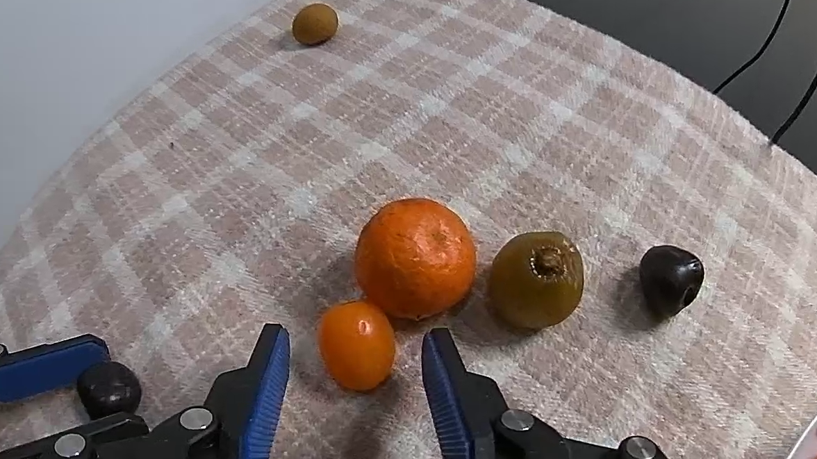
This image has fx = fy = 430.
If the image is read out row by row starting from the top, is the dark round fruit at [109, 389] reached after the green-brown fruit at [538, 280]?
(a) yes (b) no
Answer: (a) yes
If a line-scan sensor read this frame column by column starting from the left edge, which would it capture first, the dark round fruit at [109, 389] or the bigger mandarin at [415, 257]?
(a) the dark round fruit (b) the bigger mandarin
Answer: (a) the dark round fruit
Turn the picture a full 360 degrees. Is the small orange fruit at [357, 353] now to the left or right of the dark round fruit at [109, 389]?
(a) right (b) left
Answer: (a) right
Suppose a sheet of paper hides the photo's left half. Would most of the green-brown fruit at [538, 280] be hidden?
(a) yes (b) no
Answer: (b) no
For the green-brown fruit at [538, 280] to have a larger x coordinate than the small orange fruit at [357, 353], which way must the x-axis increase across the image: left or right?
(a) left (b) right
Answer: (b) right
